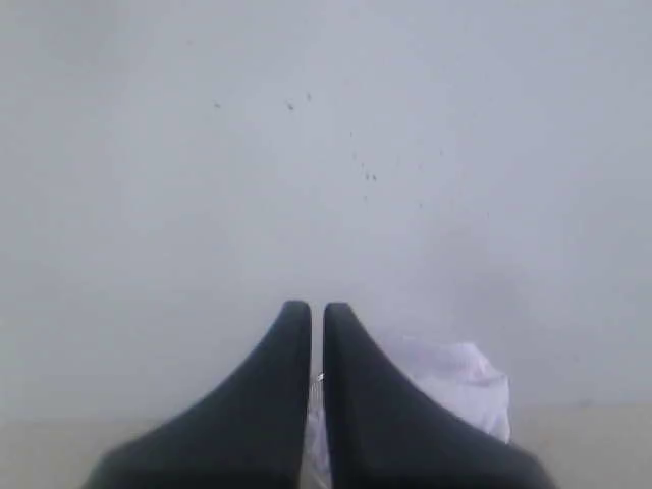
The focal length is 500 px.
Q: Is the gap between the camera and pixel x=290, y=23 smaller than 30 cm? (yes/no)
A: No
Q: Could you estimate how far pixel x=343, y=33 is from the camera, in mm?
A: 577 mm
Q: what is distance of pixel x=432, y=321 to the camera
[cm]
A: 66.9 cm
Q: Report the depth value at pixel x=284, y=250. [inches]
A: 25.7 in
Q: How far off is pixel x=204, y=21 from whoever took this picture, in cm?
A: 56.8 cm
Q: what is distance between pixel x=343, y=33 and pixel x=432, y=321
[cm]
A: 38.1 cm
